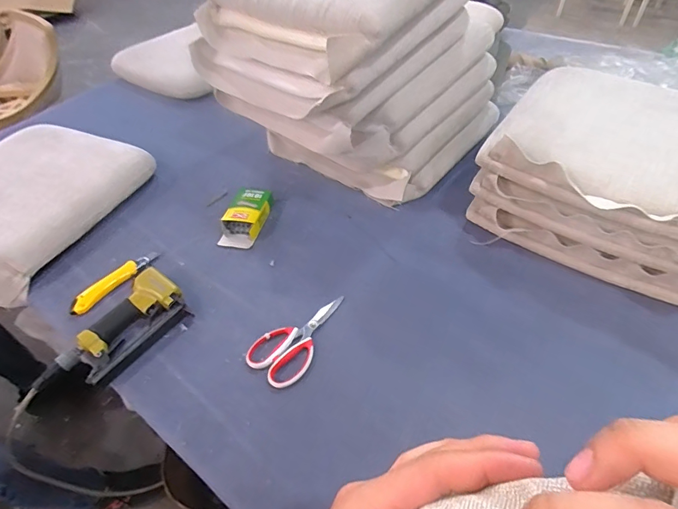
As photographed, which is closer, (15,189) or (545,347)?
(545,347)

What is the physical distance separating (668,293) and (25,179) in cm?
133.2

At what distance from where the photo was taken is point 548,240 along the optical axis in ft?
2.544

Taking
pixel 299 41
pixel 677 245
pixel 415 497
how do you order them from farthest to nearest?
pixel 299 41 → pixel 677 245 → pixel 415 497

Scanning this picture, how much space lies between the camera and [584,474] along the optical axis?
147 millimetres

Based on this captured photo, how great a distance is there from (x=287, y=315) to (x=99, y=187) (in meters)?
0.555

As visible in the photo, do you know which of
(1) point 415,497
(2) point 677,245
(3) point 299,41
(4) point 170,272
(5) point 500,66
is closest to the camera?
(1) point 415,497

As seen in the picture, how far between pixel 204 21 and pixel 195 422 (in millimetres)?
790

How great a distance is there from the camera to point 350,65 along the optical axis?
2.220 ft

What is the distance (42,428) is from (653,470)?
1.732 m

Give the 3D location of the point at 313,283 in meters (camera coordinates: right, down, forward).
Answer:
(-0.048, 0.054, 0.787)

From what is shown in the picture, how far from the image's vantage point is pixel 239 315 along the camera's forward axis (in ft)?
2.468

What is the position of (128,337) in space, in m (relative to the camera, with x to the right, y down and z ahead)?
(-0.361, 0.142, 0.717)

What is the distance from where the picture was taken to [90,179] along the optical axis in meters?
0.952

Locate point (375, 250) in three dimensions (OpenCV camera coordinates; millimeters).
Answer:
(72, -7, 820)

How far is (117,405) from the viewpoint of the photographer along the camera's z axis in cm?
151.6

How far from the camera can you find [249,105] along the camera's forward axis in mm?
950

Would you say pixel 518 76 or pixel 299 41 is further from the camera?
pixel 518 76

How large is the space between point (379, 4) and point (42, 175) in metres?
0.852

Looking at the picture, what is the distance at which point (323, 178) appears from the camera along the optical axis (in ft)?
3.419

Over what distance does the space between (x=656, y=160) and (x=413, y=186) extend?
0.435 meters

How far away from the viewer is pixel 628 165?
0.694m

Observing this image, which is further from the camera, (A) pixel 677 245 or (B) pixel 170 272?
(B) pixel 170 272
